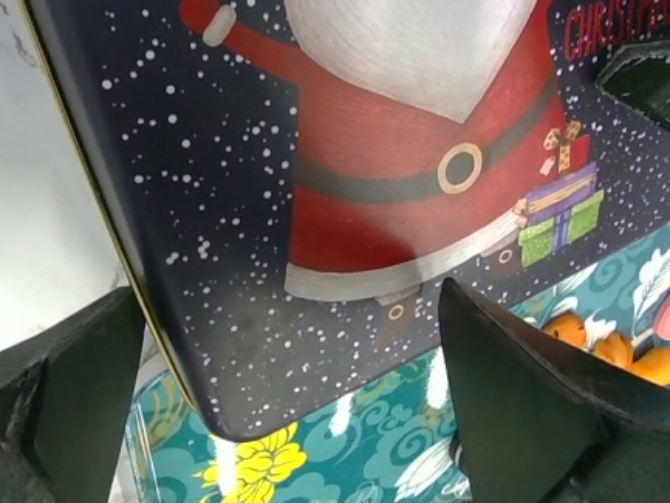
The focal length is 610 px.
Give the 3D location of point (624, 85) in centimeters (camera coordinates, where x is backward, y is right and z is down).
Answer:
(-15.0, 7.0, -4.1)

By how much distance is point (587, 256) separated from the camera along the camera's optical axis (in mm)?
188

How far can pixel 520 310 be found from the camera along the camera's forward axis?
31.3cm

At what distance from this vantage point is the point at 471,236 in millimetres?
158

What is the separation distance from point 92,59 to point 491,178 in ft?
0.32

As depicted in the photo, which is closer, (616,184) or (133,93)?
(133,93)

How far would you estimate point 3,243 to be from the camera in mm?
167

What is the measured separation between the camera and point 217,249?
122 millimetres

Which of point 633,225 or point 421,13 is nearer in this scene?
point 421,13

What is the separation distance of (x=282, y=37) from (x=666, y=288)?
0.35m

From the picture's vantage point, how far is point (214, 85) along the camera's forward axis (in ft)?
0.35

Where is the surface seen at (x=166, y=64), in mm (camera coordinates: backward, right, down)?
(-101, -29, -32)

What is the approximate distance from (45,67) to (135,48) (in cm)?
2.0

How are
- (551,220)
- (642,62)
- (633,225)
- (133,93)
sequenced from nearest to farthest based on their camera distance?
(133,93) < (642,62) < (551,220) < (633,225)

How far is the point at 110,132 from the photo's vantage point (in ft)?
0.34

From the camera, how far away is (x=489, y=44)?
0.13m

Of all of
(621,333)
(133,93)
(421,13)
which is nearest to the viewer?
(133,93)

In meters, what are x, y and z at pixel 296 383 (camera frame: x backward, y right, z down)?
(-0.151, -0.010, 0.032)

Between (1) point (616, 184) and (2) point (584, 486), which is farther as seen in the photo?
(1) point (616, 184)

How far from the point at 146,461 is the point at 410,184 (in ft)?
0.54

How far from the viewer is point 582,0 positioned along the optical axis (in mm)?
141

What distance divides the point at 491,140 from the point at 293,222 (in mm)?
53

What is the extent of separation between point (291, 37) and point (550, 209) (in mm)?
92
